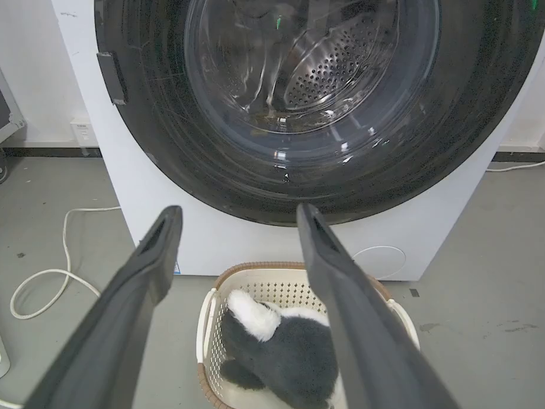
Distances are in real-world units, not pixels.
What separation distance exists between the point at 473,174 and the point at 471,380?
37.3 cm

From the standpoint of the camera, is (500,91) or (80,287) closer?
(500,91)

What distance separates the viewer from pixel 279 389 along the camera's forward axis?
1.437 ft

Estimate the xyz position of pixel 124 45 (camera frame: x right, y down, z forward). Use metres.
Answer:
(-0.170, -0.183, 0.312)

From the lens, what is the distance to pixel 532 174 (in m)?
1.044

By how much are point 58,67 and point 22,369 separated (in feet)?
2.836

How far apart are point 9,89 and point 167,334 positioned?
1.000 metres

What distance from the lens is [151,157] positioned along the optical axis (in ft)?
1.319

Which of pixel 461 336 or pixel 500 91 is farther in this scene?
pixel 461 336

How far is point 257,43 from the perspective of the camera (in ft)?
1.243

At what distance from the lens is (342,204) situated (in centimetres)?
44.7

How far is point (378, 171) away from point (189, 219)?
326 millimetres

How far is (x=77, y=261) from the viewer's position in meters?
0.691

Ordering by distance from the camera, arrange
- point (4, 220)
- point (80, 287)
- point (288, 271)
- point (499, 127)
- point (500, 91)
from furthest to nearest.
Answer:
point (4, 220) → point (80, 287) → point (288, 271) → point (499, 127) → point (500, 91)

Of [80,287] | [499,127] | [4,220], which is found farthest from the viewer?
[4,220]

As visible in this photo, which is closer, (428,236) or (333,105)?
(333,105)

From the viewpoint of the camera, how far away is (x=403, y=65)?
1.289 feet

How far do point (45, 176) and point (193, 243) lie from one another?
0.800 metres

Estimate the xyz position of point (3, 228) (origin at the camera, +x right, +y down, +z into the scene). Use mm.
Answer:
(-792, 73, 775)

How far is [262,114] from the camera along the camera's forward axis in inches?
17.35

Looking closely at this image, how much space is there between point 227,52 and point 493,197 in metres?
0.955

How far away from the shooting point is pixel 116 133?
40.7cm

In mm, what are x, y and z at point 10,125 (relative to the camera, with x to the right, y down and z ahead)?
(-913, -276, 910)
